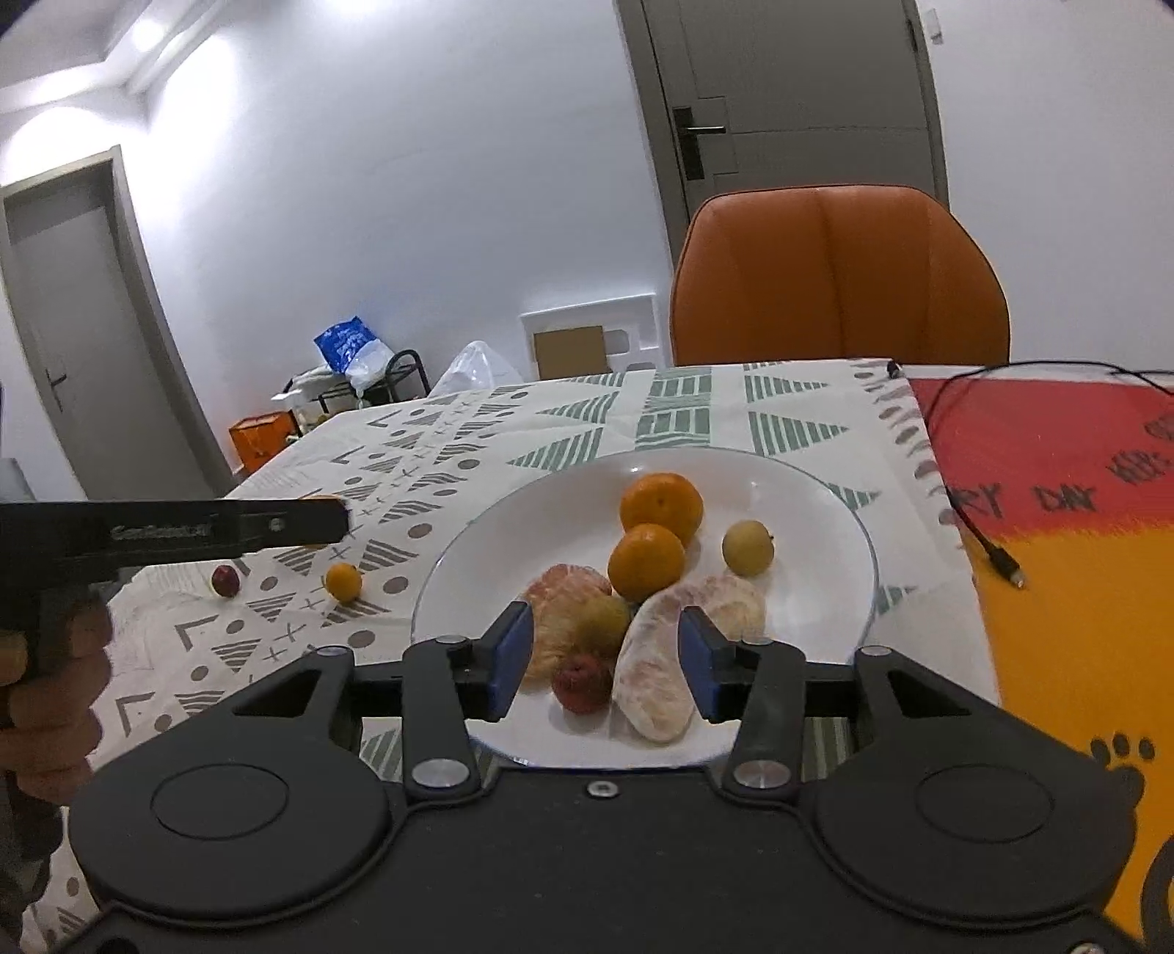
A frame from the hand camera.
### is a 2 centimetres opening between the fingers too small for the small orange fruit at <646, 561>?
yes

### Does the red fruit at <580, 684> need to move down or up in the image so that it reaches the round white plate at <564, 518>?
up

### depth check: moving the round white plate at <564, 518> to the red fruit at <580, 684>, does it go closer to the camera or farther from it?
closer

